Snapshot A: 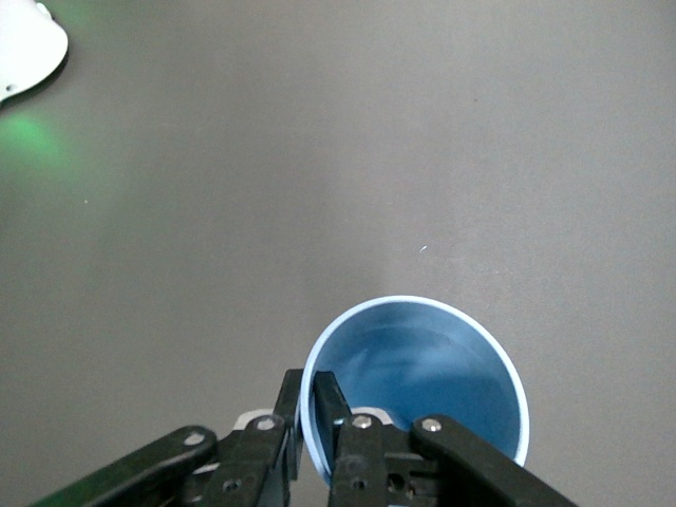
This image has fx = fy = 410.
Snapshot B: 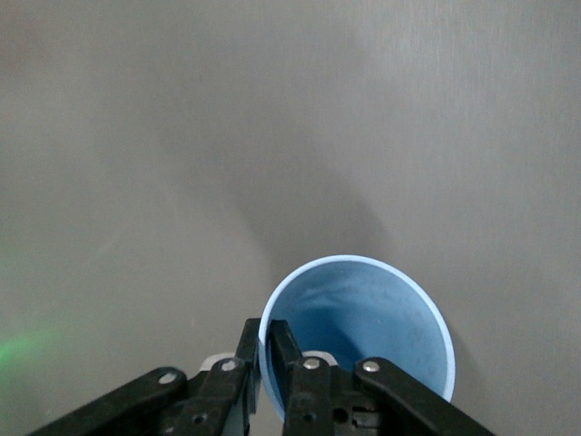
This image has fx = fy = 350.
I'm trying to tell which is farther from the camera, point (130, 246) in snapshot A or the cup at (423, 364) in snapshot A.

point (130, 246) in snapshot A

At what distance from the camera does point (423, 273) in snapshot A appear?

365 millimetres

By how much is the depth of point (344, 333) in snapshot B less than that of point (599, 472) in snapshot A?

86 millimetres

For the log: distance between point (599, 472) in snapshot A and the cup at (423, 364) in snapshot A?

211 millimetres

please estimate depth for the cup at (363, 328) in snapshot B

193 millimetres

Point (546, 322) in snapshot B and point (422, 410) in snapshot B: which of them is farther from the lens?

point (546, 322) in snapshot B

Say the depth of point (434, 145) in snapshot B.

209 millimetres

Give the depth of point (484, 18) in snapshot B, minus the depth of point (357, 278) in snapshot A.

-176 millimetres

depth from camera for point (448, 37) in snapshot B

201 millimetres

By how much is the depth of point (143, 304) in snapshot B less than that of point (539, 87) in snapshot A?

115 millimetres

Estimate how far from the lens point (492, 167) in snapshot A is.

407 millimetres

